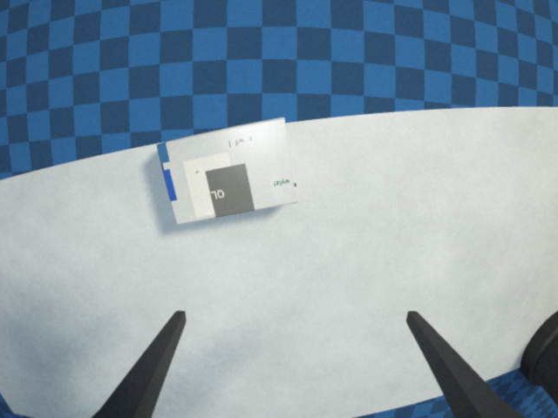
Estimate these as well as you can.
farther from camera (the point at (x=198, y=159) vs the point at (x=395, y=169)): the point at (x=395, y=169)
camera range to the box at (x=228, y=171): 17.4 centimetres
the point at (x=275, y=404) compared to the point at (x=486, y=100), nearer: the point at (x=486, y=100)
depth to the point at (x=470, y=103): 19.2 centimetres
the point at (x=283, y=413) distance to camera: 25.3 centimetres
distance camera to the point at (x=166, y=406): 24.7 centimetres
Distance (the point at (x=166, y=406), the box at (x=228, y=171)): 21.4 centimetres
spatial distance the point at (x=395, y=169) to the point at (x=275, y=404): 20.5 centimetres
